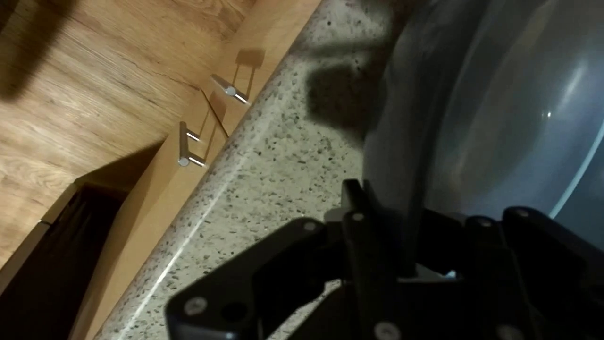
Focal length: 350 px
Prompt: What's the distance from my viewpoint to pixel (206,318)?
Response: 8.1 cm

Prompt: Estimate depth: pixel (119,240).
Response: 63.6 cm

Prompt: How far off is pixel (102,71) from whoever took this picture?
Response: 90.7 cm

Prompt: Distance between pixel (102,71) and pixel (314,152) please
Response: 89.8 cm

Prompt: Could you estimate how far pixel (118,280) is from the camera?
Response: 44.8 cm

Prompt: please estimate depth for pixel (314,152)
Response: 23.0 cm

